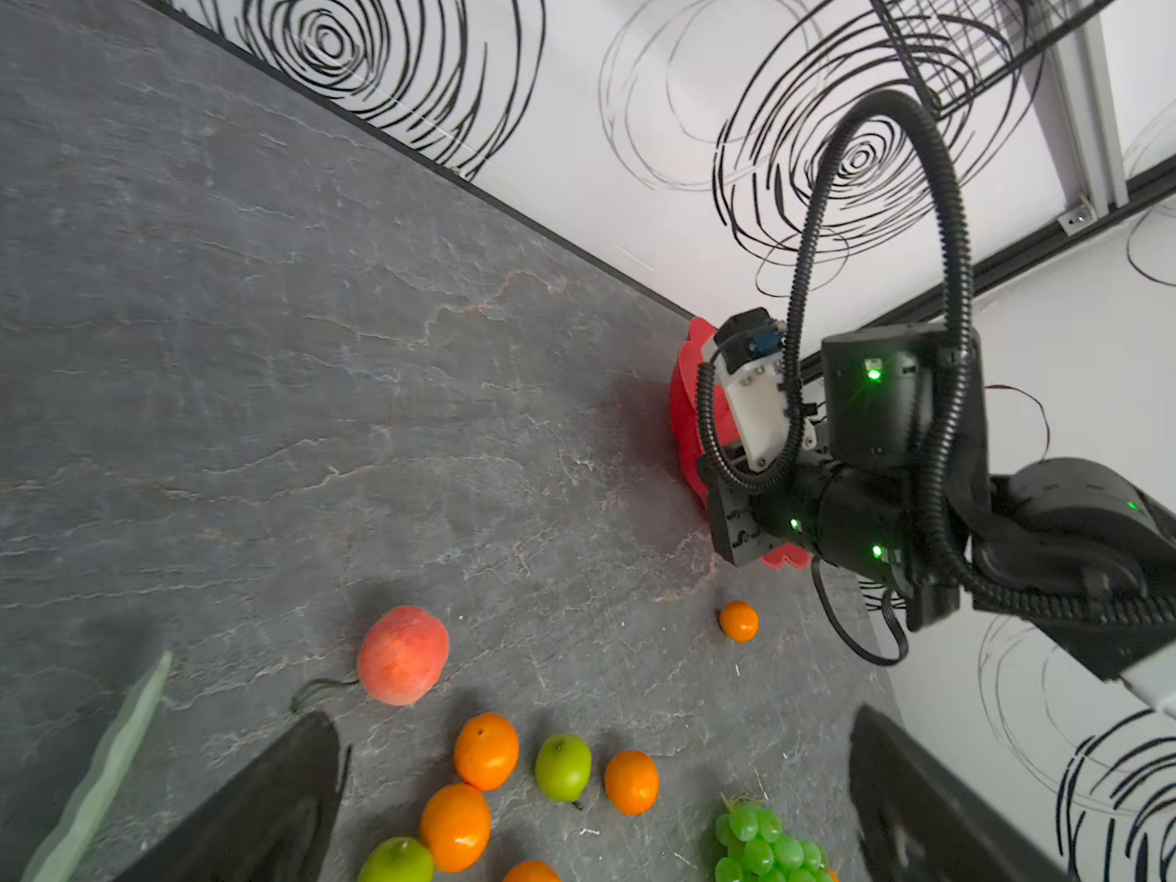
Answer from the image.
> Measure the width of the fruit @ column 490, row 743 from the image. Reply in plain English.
The fruit @ column 490, row 743 is approximately 1.3 in in width.
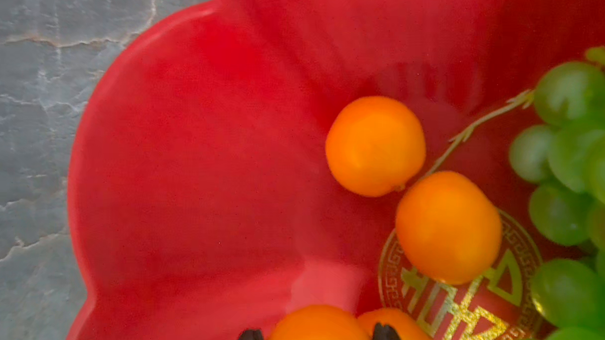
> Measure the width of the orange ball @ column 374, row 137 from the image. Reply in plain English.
The orange ball @ column 374, row 137 is approximately 1.3 in in width.
